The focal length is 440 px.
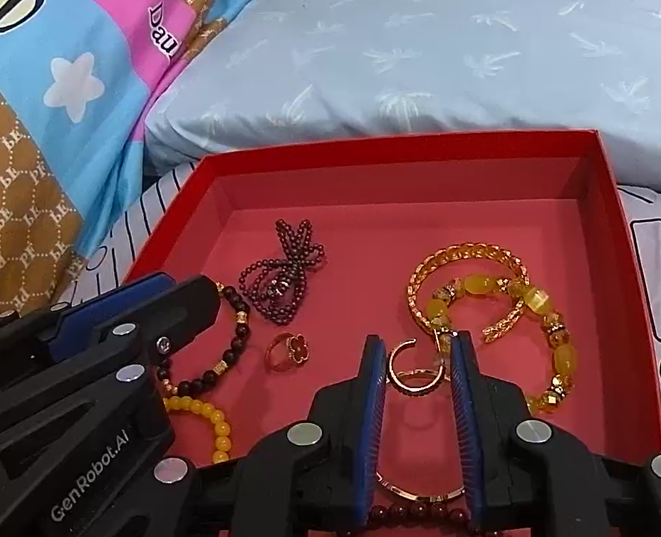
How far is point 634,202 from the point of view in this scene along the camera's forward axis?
201 millimetres

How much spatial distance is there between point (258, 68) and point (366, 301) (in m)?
0.262

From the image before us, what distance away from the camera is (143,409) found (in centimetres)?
8.4

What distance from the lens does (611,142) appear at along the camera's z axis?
0.204 meters

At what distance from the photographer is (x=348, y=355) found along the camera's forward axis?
206 millimetres

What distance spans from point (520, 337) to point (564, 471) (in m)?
0.128

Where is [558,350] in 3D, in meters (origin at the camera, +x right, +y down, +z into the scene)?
(0.094, 0.036, 0.166)

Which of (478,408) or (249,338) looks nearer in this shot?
(478,408)

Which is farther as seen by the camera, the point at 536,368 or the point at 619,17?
the point at 619,17

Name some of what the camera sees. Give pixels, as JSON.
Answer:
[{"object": "yellow stone bracelet", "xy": [551, 339]}, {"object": "thin gold bangle", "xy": [419, 489]}, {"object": "gold chain bracelet", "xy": [462, 274]}, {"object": "yellow bead bracelet", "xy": [214, 418]}]

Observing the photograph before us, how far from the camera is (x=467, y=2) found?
0.363m

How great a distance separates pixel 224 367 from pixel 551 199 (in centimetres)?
19.9

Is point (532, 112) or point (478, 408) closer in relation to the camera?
point (478, 408)

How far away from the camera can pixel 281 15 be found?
18.44 inches

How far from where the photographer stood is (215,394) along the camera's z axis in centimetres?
21.5

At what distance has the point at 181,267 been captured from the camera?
25.9cm

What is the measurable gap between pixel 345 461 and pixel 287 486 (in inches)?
0.51

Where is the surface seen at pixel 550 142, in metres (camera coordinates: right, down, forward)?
(0.110, -0.064, 0.198)
